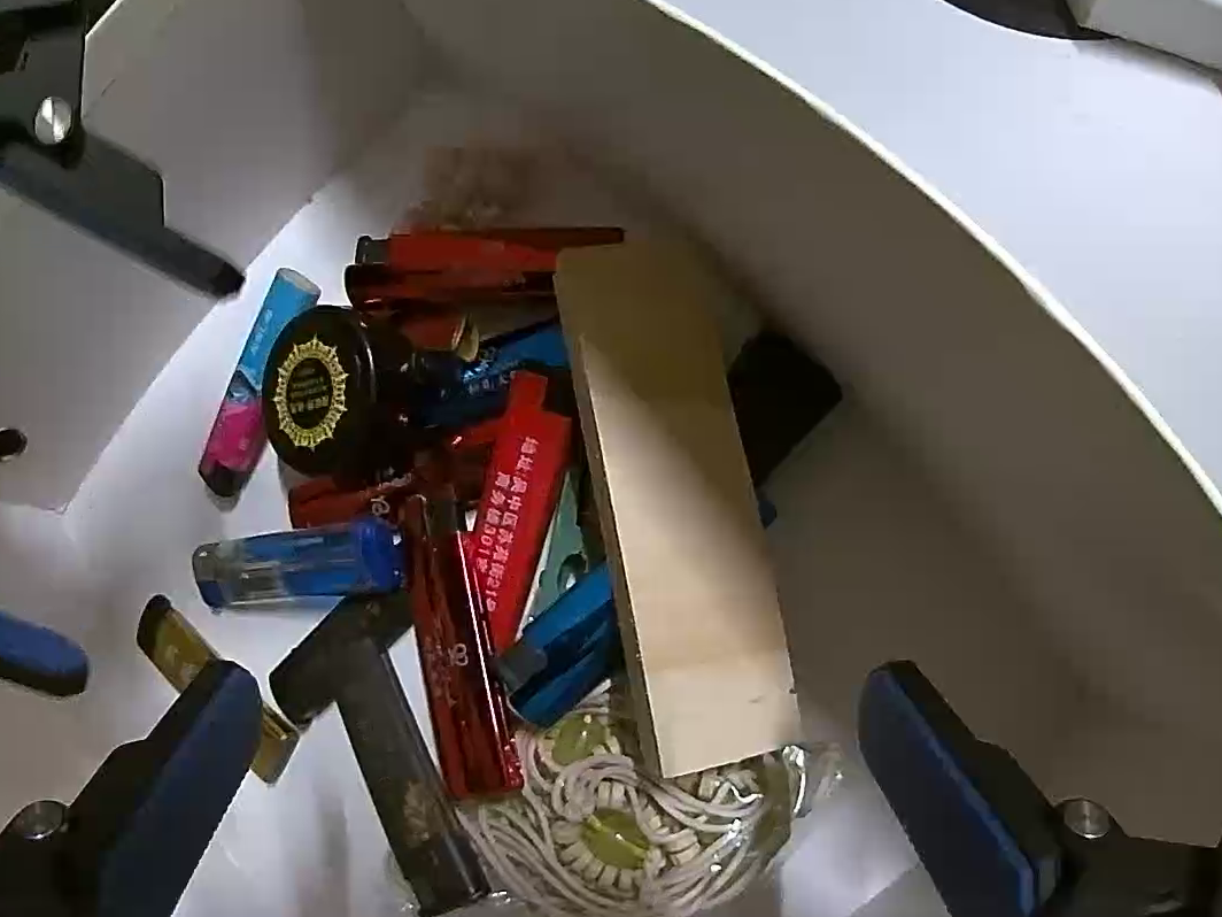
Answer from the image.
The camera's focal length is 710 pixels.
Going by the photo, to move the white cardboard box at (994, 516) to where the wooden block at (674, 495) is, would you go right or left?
left

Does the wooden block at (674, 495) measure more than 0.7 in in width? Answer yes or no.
Yes

